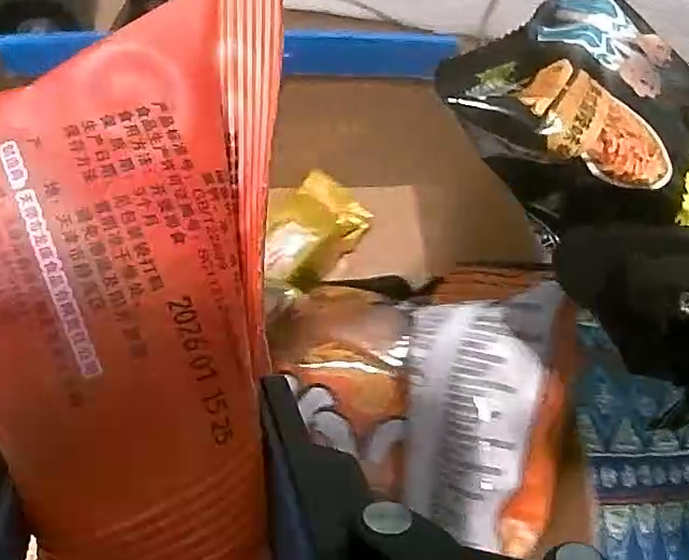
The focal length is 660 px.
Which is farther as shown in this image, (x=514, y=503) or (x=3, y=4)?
(x=3, y=4)

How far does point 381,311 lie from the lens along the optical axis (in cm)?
27.0

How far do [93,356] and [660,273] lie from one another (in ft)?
0.335

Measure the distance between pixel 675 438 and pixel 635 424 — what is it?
36mm

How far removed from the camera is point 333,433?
244 millimetres

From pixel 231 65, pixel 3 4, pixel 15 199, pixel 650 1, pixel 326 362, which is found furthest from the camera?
pixel 650 1

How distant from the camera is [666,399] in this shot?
1.173 ft

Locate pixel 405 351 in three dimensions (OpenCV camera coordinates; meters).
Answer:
(0.025, 0.028, 0.262)

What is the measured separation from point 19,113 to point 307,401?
184 millimetres

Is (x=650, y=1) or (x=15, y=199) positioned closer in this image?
(x=15, y=199)

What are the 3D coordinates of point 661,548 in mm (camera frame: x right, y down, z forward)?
(184, 144, 312)

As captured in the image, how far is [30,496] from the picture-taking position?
3.30 inches

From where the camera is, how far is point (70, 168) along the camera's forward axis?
8.8cm

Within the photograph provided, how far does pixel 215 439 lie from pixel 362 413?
162 millimetres

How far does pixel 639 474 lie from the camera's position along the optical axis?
0.326 metres

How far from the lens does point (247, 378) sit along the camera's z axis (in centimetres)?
9.9

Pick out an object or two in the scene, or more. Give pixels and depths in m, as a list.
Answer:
- open cardboard box (406, 133): 0.345 m
- black bag (588, 112): 0.125 m
- orange snack bag (94, 273): 0.086 m

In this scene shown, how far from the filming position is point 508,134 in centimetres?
12.4
